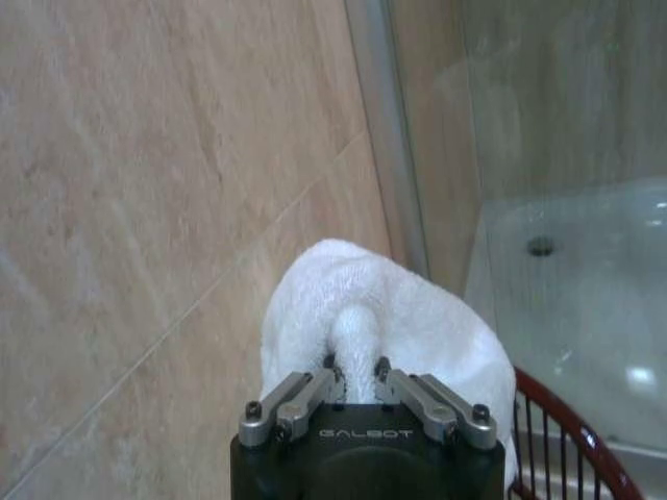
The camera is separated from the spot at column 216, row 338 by 23.5 cm.
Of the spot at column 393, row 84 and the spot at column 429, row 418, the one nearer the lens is the spot at column 429, row 418.
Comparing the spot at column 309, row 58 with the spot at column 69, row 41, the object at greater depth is the spot at column 309, row 58.
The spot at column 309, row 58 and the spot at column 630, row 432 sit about 59.9 cm from each other.
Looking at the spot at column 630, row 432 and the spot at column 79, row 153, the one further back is the spot at column 630, row 432.
